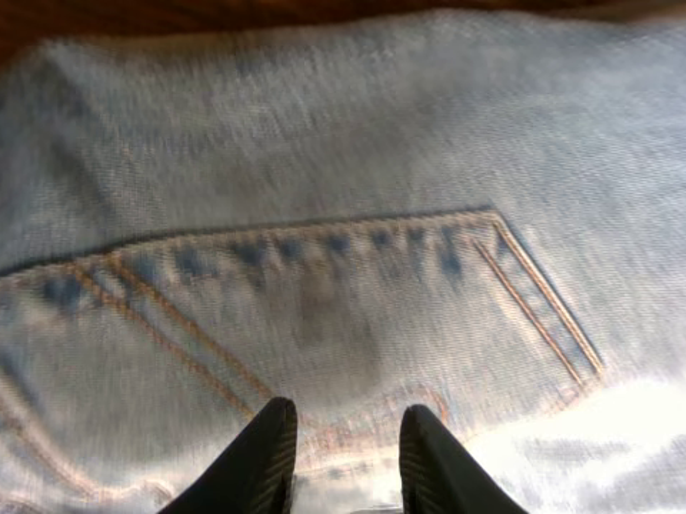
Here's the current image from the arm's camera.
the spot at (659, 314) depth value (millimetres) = 125
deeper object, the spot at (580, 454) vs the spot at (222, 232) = spot at (580, 454)
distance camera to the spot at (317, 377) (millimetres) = 123
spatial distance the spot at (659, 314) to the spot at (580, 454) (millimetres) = 56
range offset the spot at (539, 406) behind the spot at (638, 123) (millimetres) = 35
